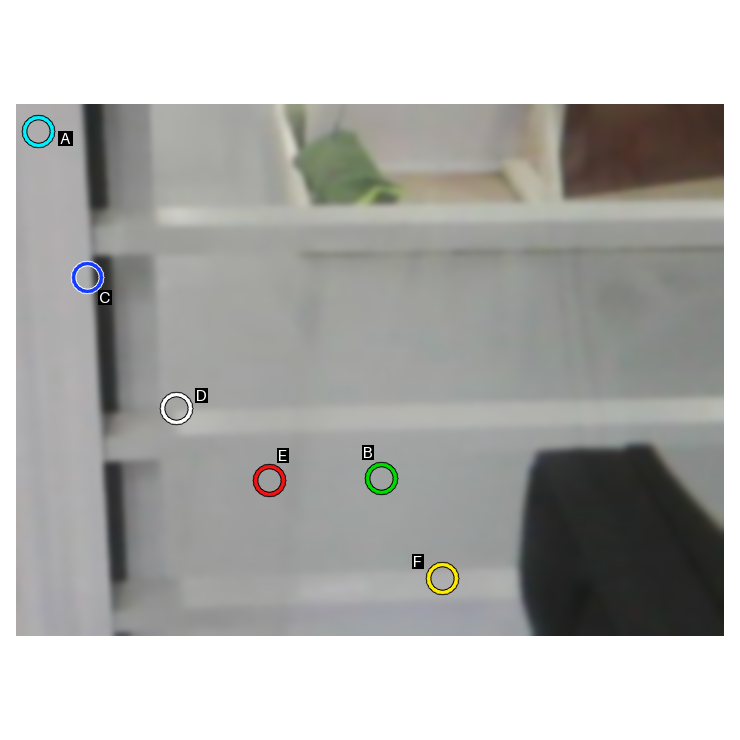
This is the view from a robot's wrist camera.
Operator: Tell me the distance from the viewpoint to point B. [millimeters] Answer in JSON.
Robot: {"answer_mm": 351}
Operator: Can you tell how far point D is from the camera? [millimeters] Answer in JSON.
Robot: {"answer_mm": 321}
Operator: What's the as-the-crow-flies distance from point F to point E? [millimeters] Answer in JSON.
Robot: {"answer_mm": 69}
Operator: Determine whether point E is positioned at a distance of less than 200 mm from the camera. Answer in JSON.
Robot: {"answer": false}
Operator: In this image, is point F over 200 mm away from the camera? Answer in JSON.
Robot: {"answer": true}
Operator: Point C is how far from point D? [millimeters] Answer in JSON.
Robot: {"answer_mm": 53}
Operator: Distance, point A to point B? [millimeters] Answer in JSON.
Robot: {"answer_mm": 155}
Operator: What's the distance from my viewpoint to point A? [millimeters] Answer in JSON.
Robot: {"answer_mm": 269}
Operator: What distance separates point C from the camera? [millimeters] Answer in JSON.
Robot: {"answer_mm": 288}
